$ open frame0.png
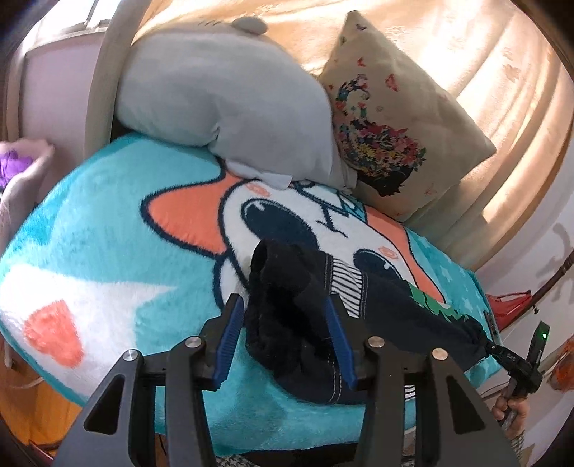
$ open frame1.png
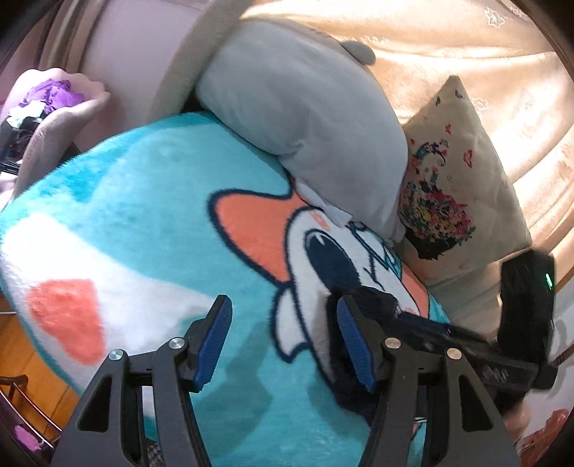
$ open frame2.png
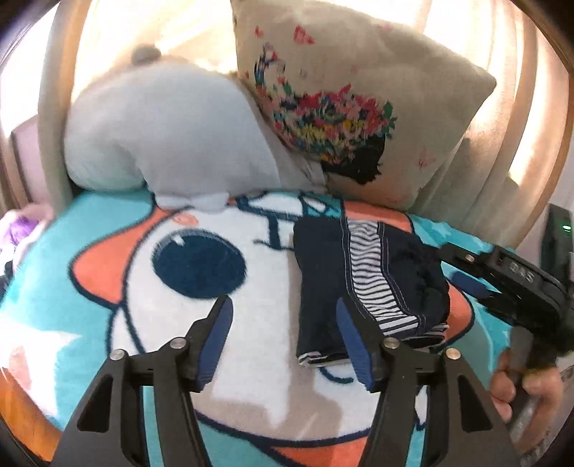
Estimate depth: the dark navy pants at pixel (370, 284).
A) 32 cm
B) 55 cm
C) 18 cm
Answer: C
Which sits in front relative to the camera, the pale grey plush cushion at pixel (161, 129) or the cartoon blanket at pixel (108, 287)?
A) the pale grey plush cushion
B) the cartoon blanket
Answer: B
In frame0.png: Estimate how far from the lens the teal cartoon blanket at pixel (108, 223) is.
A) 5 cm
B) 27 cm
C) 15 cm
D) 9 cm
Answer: C
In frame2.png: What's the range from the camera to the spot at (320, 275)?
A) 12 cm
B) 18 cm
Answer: B
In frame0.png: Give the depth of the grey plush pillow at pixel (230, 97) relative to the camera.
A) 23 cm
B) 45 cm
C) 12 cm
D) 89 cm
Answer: A
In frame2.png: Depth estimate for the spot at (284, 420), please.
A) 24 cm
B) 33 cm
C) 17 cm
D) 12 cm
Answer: D
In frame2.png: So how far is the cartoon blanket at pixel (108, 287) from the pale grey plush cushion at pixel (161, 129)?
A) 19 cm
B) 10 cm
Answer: A
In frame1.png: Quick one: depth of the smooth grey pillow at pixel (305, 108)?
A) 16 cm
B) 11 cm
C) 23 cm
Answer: C
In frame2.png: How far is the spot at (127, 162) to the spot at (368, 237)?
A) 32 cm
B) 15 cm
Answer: A
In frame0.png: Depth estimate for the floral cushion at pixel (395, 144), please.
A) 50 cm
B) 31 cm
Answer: B
